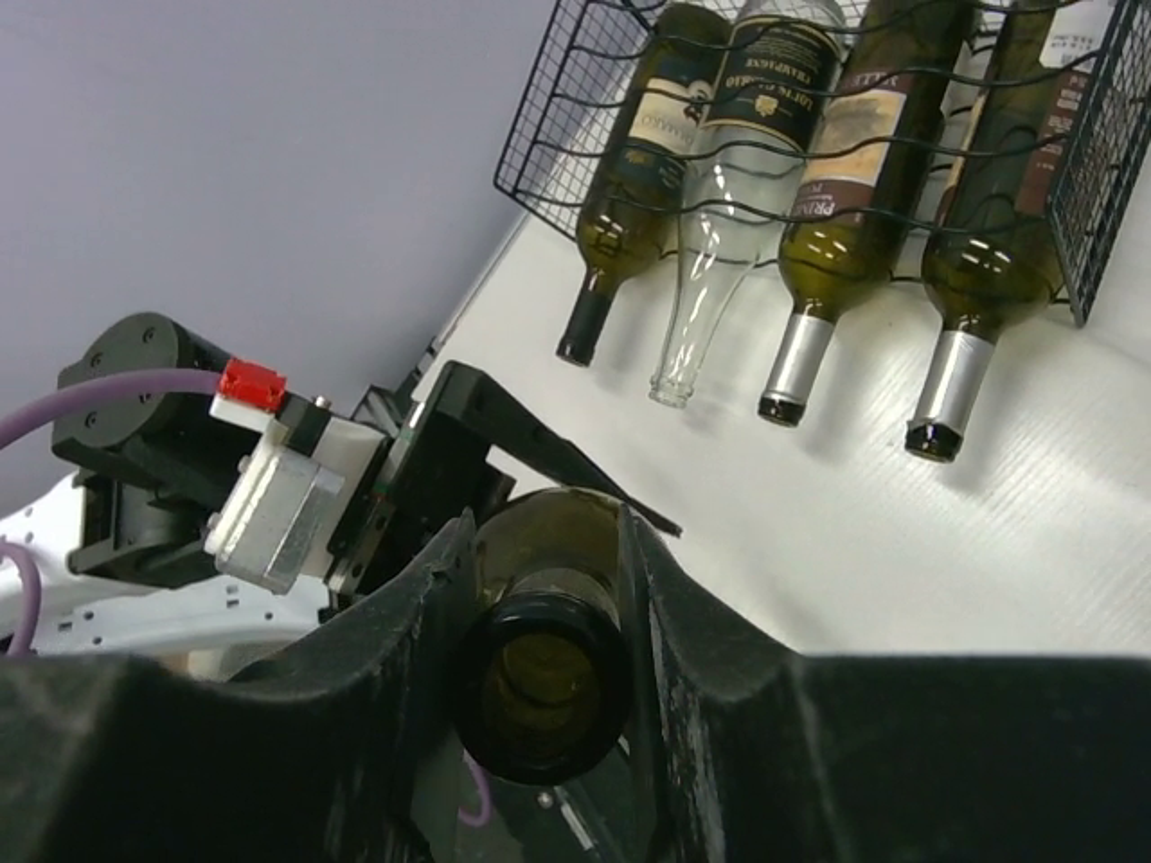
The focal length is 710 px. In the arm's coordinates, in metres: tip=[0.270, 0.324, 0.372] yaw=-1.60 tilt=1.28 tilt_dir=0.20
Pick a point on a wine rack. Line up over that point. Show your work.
Wine rack: at (1092, 169)
Going straight down, the gripper lands at: (930, 621)
Gap right in the image: about 0.125 m
Gap up in the image: about 0.201 m
Image right, in the arm's axes = (cos(yaw), sin(yaw)) = (cos(-1.60), sin(-1.60)) = (-0.029, -1.000)
Image up, in the arm's axes = (-sin(yaw), cos(yaw)) = (1.000, -0.029)
Move = gap right * image right + gap up * image up = 0.125 * (-0.029, -1.000) + 0.201 * (1.000, -0.029) = (0.197, -0.131) m
Goal = tip + move = (0.270, 0.324) + (0.197, -0.131) = (0.467, 0.193) m
Distance to move = sqrt(0.197^2 + (-0.131)^2) = 0.237 m
Lined up already (within 0.02 m)? 0.237 >= 0.02, so no
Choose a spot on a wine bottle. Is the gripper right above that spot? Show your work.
Wine bottle: at (837, 256)
Going straight down, the gripper lands at: (930, 621)
Gap right in the image: about -0.003 m
Gap up in the image: about 0.213 m
Image right, in the arm's axes = (cos(yaw), sin(yaw)) = (cos(-1.60), sin(-1.60)) = (-0.029, -1.000)
Image up, in the arm's axes = (-sin(yaw), cos(yaw)) = (1.000, -0.029)
Move = gap right * image right + gap up * image up = -0.003 * (-0.029, -1.000) + 0.213 * (1.000, -0.029) = (0.213, -0.003) m
Goal = tip + move = (0.270, 0.324) + (0.213, -0.003) = (0.483, 0.321) m
Distance to move = sqrt(0.213^2 + (-0.003)^2) = 0.213 m
Lined up (within 0.02 m)? 0.213 >= 0.02, so no
